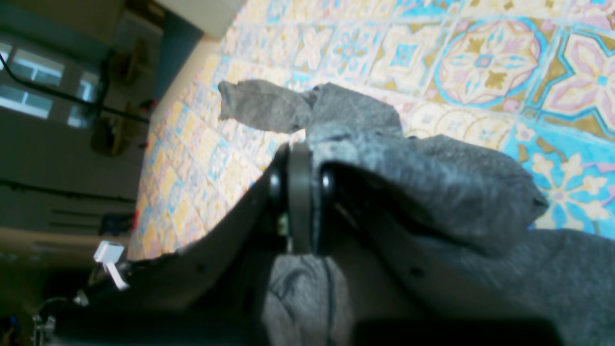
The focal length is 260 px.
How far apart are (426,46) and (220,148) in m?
0.467

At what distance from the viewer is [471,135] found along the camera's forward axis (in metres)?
0.236

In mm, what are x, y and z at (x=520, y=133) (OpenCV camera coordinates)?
(171, -32, 210)

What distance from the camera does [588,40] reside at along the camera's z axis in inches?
7.65

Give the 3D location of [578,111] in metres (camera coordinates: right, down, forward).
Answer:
(0.198, -0.045, 0.189)

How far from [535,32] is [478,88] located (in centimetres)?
5.8

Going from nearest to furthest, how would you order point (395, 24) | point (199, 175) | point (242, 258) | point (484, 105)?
point (242, 258)
point (484, 105)
point (395, 24)
point (199, 175)

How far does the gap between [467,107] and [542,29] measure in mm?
82

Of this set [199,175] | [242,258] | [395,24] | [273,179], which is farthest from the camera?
[199,175]

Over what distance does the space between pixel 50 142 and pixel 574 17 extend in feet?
12.780

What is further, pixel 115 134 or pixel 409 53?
pixel 115 134

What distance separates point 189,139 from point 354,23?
59.0cm

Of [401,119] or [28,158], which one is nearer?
[401,119]

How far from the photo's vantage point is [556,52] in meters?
0.207

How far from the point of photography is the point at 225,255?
0.061 m

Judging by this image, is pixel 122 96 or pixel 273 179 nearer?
pixel 273 179

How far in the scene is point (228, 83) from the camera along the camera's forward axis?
1.984 feet

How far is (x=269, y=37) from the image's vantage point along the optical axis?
1.811ft

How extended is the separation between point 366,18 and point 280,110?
0.181m

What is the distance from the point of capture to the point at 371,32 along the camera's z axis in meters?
0.353

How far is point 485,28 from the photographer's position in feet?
0.819

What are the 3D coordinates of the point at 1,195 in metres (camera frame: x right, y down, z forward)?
(-2.836, 0.209, 2.387)

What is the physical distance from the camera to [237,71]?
2.077 ft
